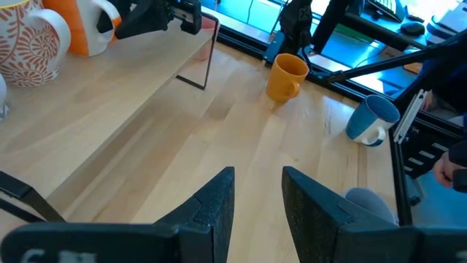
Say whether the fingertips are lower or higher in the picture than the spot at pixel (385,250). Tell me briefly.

In the picture, the fingertips appear higher than the spot at pixel (385,250).

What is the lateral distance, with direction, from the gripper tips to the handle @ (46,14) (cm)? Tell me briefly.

Should be 21.5cm left.

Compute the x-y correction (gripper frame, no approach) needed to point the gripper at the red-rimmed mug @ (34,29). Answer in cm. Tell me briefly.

Go 23.1cm left and 7.6cm up.

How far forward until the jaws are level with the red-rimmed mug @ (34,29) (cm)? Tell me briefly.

Approximately 18.3cm.

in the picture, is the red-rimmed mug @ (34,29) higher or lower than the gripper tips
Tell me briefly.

In the picture, the red-rimmed mug @ (34,29) appears higher than the gripper tips.

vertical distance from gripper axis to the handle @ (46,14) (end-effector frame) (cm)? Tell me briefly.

Go 9.0cm up.

